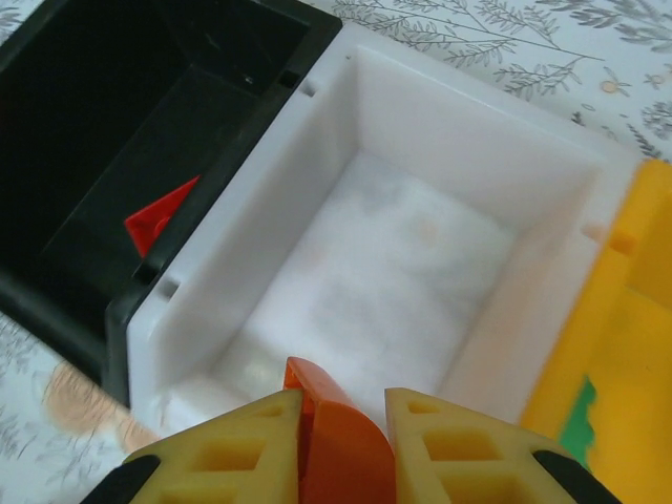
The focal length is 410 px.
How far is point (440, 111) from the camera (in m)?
0.17
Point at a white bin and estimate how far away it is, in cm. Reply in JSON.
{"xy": [393, 242], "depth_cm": 21.5}
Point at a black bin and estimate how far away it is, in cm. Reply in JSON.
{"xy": [131, 99], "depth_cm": 22.7}
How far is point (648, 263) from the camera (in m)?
0.17
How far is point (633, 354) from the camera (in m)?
0.19
